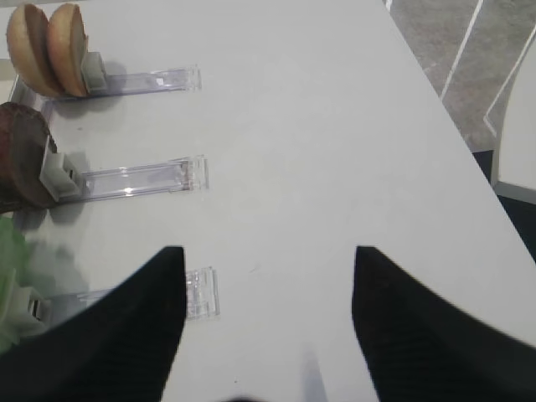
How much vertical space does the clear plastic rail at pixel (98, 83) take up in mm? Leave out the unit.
37
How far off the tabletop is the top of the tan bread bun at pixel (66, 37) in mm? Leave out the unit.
93
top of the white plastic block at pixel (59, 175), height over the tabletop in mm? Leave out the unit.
47
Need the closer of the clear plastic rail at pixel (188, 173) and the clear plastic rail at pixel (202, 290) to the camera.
clear plastic rail at pixel (202, 290)
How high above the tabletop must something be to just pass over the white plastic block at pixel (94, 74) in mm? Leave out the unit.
39
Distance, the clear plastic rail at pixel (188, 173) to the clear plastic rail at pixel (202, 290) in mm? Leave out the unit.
125
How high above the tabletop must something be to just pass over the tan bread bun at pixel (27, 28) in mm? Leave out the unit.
109
